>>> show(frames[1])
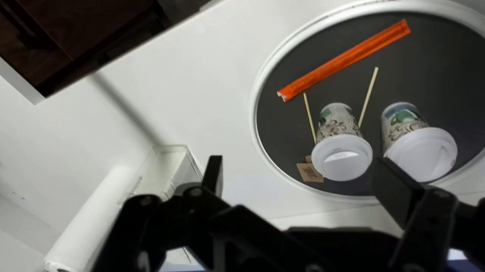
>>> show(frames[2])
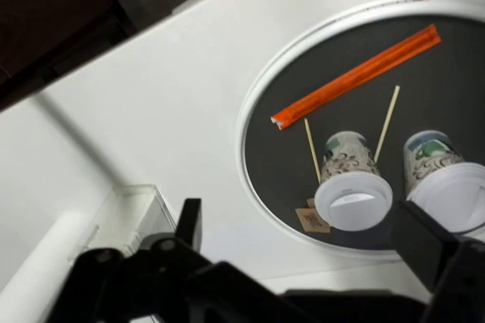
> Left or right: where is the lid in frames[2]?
right
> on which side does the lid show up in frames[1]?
right
